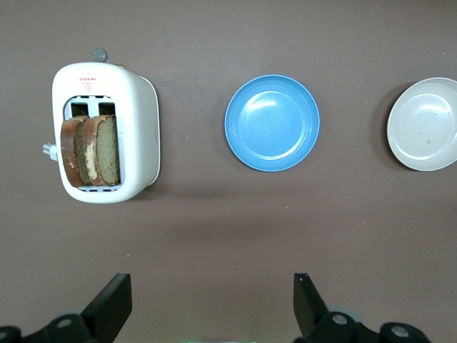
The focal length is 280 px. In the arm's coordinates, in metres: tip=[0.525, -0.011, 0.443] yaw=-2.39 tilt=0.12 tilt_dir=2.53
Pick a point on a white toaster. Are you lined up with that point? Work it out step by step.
White toaster: at (89, 88)
Spot straight below the gripper: (220, 160)
Gap right in the picture ~ -0.192 m
Gap up in the picture ~ 0.140 m
Picture right, in the arm's axes = (cos(yaw), sin(yaw)) = (cos(-2.39), sin(-2.39)) = (-0.731, -0.683)
Picture up, in the arm's axes = (-sin(yaw), cos(yaw)) = (0.683, -0.731)
Move = gap right * picture right + gap up * picture up = -0.192 * (-0.731, -0.683) + 0.140 * (0.683, -0.731) = (0.236, 0.029) m
Goal = tip + move = (0.525, -0.011) + (0.236, 0.029) = (0.761, 0.018) m
Distance to move = sqrt(0.236**2 + 0.029**2) = 0.238 m
Lined up (within 0.02 m)? 0.238 >= 0.02, so no
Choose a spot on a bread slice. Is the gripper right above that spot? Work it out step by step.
Bread slice: at (101, 131)
Spot straight below the gripper: (220, 160)
Gap right in the picture ~ -0.165 m
Gap up in the picture ~ 0.076 m
Picture right, in the arm's axes = (cos(yaw), sin(yaw)) = (cos(-2.39), sin(-2.39)) = (-0.731, -0.683)
Picture up, in the arm's axes = (-sin(yaw), cos(yaw)) = (0.683, -0.731)
Move = gap right * picture right + gap up * picture up = -0.165 * (-0.731, -0.683) + 0.076 * (0.683, -0.731) = (0.173, 0.057) m
Goal = tip + move = (0.525, -0.011) + (0.173, 0.057) = (0.698, 0.046) m
Distance to move = sqrt(0.173**2 + 0.057**2) = 0.182 m
Lined up (within 0.02 m)? 0.182 >= 0.02, so no
